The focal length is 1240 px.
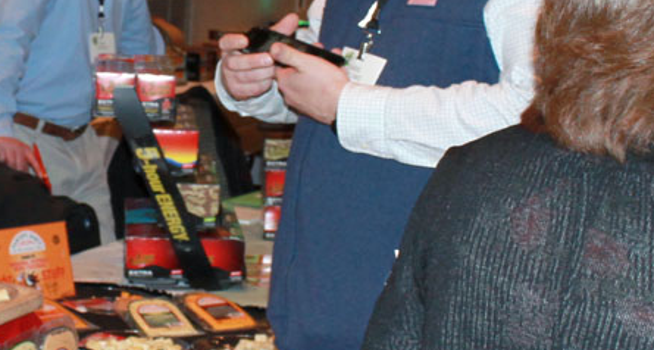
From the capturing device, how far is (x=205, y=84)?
5.08 meters

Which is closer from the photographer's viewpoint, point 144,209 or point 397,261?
point 397,261

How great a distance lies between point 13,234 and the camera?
248cm

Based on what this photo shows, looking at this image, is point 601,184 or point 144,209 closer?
point 601,184

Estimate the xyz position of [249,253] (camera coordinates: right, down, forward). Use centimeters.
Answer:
(-20, 20, 312)

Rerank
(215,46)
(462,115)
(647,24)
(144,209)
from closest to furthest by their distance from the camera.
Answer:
(647,24), (462,115), (144,209), (215,46)

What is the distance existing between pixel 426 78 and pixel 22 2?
2.10 meters

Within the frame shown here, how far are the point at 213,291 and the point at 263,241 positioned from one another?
0.44 m

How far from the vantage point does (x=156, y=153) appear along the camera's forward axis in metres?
2.70

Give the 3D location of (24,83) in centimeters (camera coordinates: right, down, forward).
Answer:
(-96, -29, 386)

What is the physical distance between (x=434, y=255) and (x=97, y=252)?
1.88 m

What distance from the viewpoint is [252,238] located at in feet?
10.9

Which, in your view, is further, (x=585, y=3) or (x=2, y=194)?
(x=2, y=194)

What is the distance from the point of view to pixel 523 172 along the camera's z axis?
128 centimetres

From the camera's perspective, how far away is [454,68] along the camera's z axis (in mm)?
1982

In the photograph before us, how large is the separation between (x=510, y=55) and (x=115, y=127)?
8.59 feet

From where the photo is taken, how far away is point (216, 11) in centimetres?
738

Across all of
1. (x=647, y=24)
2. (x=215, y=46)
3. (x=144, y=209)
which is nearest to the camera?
(x=647, y=24)

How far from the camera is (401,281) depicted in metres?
1.38

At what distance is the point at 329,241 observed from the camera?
2020 mm

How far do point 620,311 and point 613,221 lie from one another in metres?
0.08

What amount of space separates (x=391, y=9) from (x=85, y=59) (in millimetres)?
2126

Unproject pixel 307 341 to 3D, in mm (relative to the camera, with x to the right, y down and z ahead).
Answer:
(-33, 271, 2045)
